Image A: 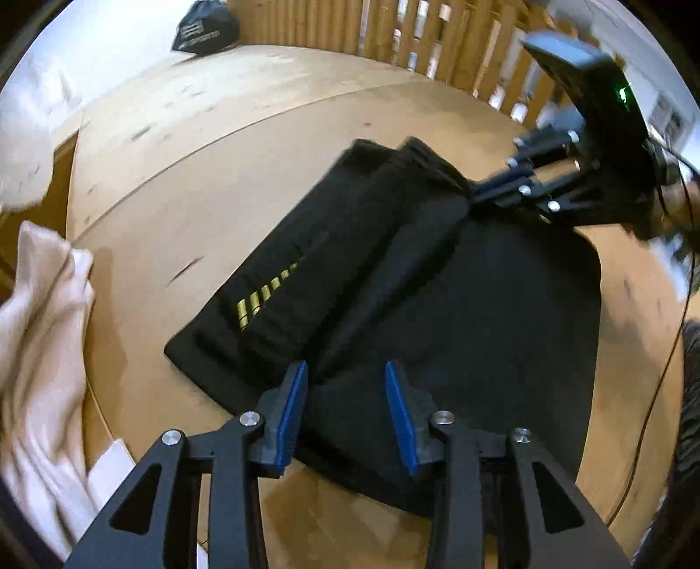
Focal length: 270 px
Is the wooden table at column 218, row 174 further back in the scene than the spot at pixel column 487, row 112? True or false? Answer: False.
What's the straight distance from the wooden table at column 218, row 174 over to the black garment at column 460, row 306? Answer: 209 mm.
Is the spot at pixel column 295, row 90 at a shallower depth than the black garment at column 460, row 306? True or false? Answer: False.
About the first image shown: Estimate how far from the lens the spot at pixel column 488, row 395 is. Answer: 127 mm.
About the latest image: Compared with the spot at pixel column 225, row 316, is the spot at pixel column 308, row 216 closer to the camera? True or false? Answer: False.
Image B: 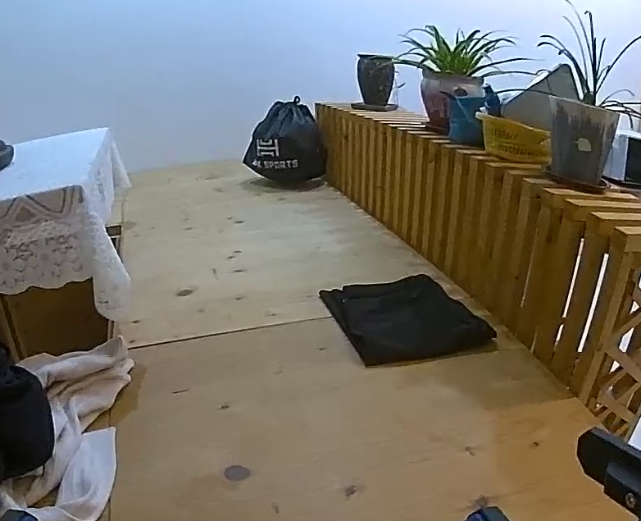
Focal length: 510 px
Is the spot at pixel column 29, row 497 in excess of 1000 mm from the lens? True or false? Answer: False.
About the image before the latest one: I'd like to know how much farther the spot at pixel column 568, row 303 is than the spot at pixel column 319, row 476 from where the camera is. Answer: 52 mm.
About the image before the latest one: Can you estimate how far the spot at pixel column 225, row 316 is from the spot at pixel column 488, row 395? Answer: 152 mm.
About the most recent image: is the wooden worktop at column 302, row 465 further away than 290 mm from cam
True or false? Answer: True.
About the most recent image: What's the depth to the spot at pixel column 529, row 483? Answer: 536 mm.
